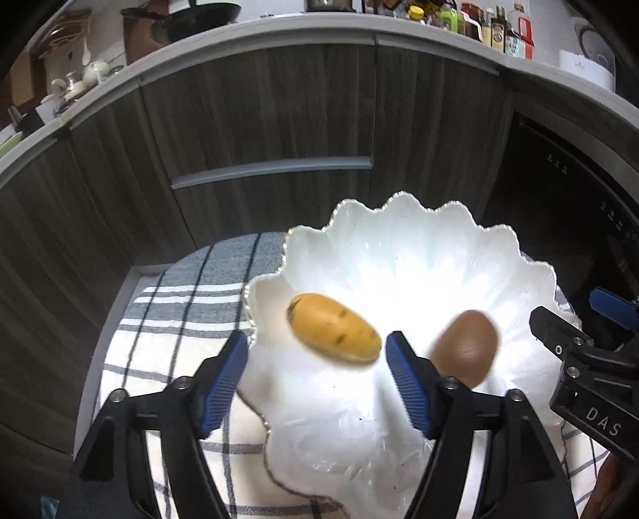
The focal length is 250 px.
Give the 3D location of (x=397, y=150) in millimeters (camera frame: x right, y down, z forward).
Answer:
(215, -323, 570)

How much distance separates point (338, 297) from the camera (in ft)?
0.732

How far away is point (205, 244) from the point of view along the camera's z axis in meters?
0.798

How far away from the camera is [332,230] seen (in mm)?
224

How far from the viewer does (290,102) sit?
47.8cm

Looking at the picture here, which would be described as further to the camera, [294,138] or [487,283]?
[294,138]

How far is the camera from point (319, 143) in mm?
565

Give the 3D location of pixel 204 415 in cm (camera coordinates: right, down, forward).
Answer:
(-3.6, 4.6, 6.3)

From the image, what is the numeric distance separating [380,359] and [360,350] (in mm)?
35

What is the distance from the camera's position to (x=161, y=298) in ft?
0.823

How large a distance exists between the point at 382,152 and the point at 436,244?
1.483 ft

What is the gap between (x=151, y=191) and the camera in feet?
2.015

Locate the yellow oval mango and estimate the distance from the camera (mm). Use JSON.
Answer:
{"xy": [334, 331], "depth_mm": 166}

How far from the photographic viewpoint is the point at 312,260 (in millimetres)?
213

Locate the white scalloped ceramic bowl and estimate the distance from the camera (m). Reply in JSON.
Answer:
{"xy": [439, 240], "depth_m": 0.233}

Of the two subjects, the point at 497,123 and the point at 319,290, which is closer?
the point at 319,290

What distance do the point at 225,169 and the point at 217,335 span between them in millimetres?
542

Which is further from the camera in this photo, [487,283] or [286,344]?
[487,283]

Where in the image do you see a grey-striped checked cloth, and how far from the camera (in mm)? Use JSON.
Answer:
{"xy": [180, 319], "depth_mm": 231}

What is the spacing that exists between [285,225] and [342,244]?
54.6cm
